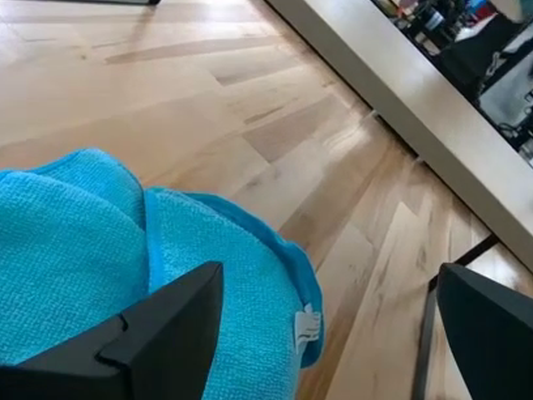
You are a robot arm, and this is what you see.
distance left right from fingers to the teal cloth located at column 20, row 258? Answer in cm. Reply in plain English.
The left/right displacement of the teal cloth located at column 20, row 258 relative to the tool tip is 12.8cm to the left.
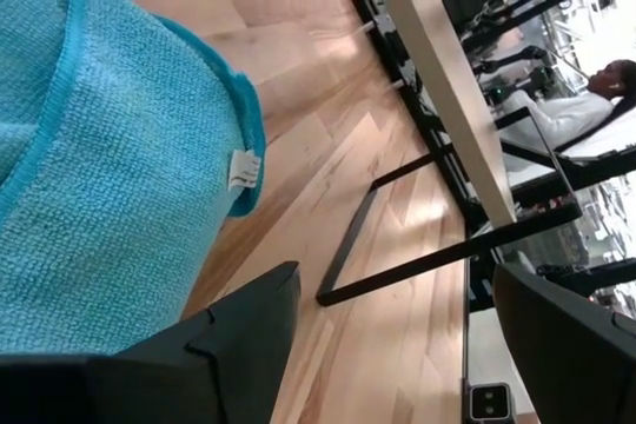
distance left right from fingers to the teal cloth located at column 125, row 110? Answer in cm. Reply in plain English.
The left/right displacement of the teal cloth located at column 125, row 110 relative to the tool tip is 10.7cm to the left.
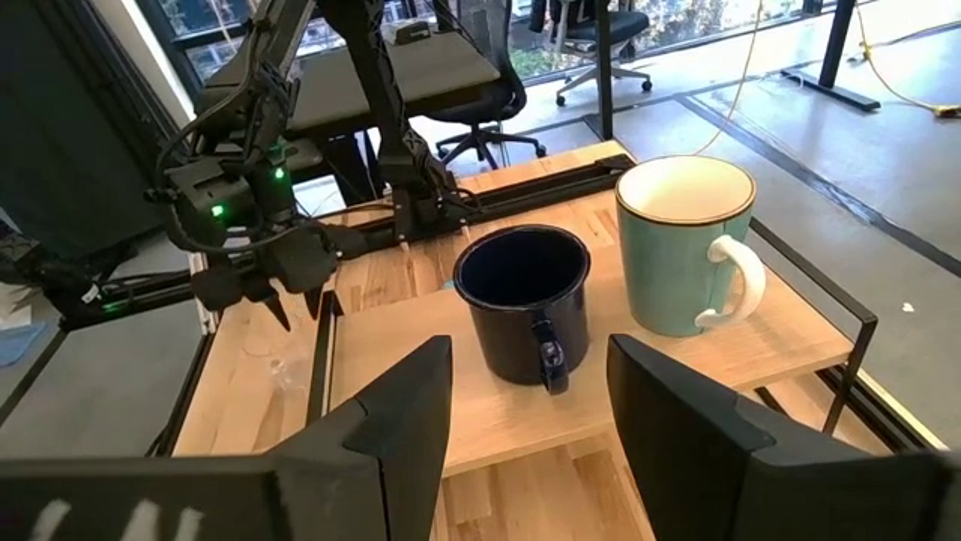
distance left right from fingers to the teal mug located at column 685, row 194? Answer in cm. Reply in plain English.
The left/right displacement of the teal mug located at column 685, row 194 relative to the tool tip is 12.8cm to the right.
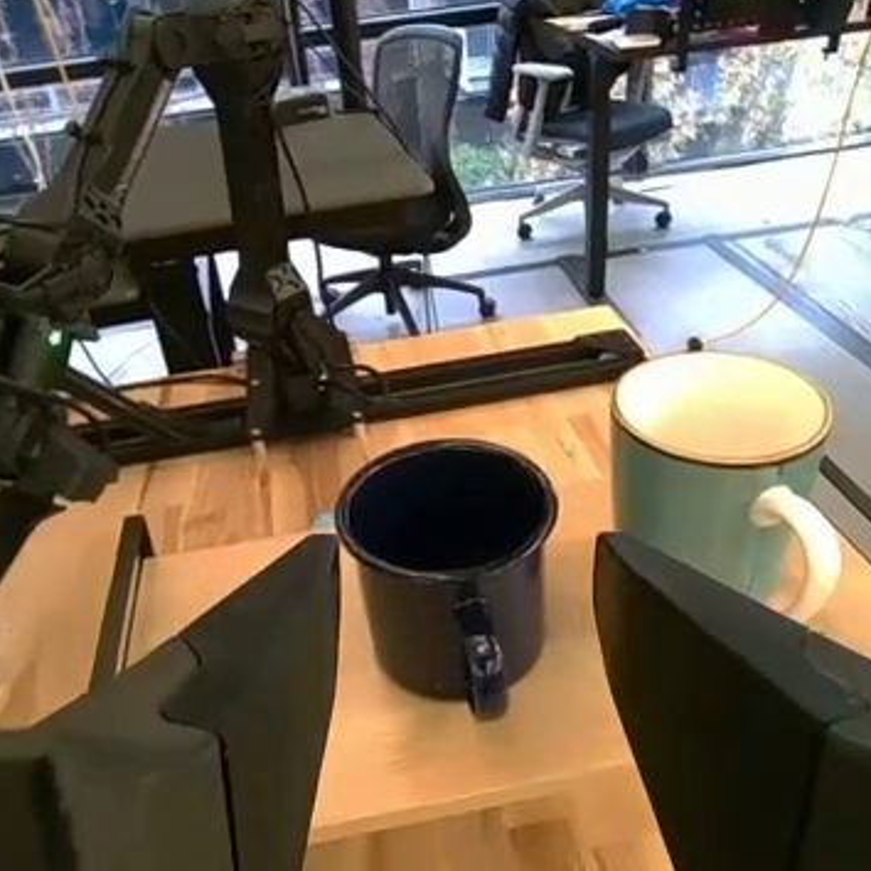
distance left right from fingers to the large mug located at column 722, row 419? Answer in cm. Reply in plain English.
The left/right displacement of the large mug located at column 722, row 419 relative to the tool tip is 13.2cm to the right.
